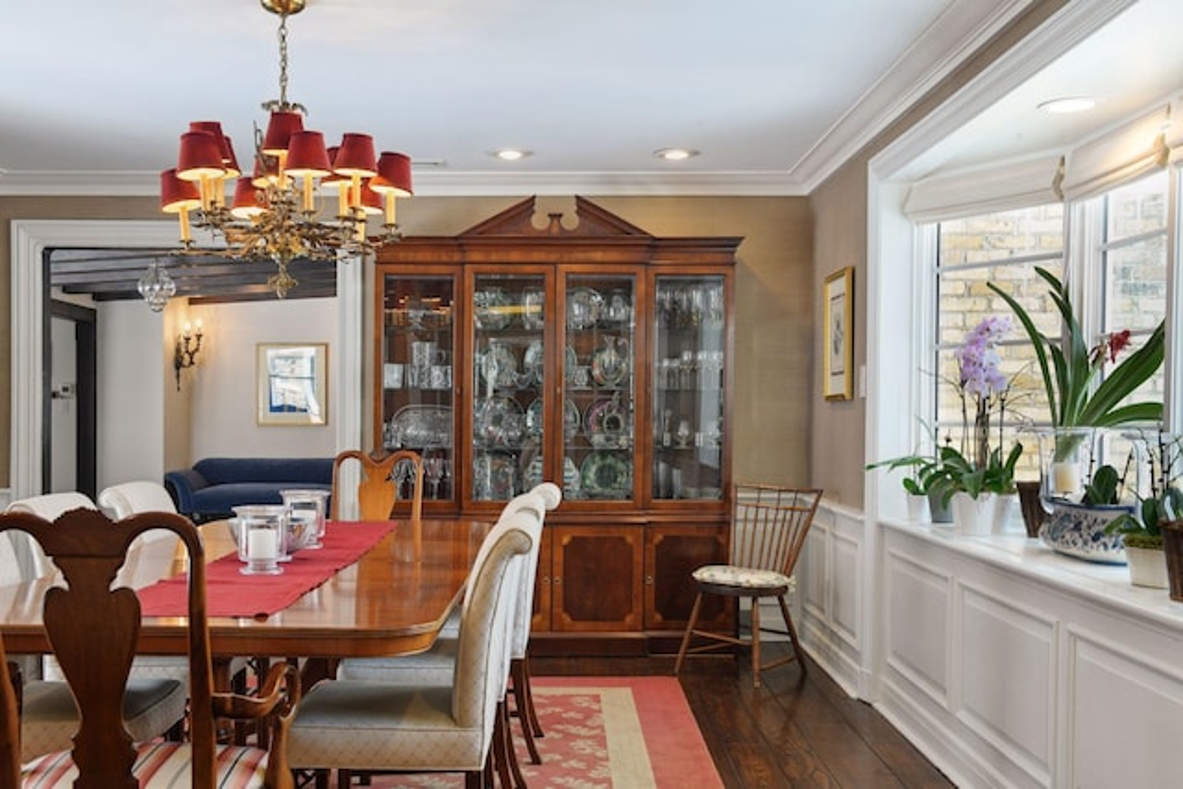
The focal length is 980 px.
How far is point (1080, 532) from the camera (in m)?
2.753
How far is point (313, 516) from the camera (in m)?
3.006
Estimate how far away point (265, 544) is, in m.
2.559
